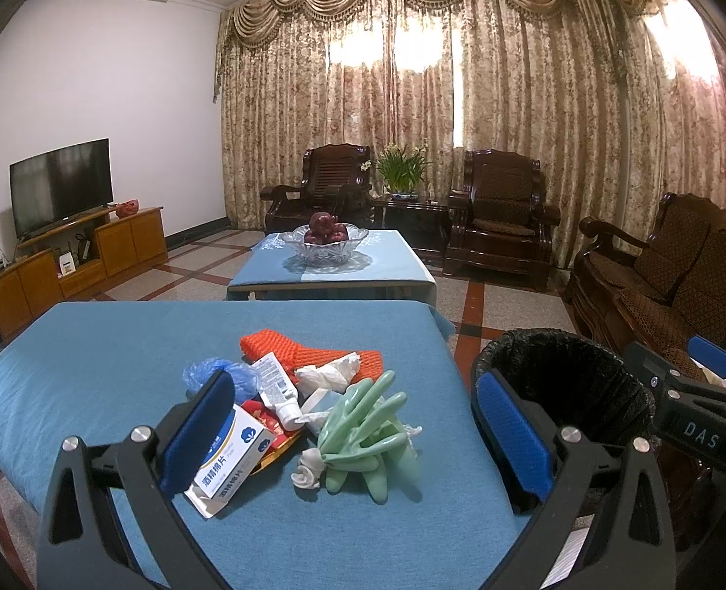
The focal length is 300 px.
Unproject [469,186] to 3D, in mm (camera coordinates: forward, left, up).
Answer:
(2396, -950, 959)

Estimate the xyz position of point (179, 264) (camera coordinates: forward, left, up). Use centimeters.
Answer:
(254.9, 183.9, 30.0)

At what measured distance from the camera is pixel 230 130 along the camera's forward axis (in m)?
3.27

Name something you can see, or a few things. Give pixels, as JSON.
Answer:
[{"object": "tabletop", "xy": [92, 361]}]

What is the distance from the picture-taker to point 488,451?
0.30 metres

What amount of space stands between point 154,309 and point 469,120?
9.213 feet

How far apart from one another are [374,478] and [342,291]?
56.6 centimetres

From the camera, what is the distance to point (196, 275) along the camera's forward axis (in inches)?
88.69

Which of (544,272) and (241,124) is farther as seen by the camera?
(241,124)

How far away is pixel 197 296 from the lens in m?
1.88

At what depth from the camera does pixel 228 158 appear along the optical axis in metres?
3.45

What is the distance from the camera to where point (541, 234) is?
1.81 metres

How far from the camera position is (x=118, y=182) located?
2.13m

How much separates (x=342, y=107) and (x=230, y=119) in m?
1.72

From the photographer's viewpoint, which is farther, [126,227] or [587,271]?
[126,227]

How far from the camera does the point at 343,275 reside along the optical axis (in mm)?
811

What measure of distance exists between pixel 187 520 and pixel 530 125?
314.2 cm

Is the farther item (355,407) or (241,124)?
(241,124)
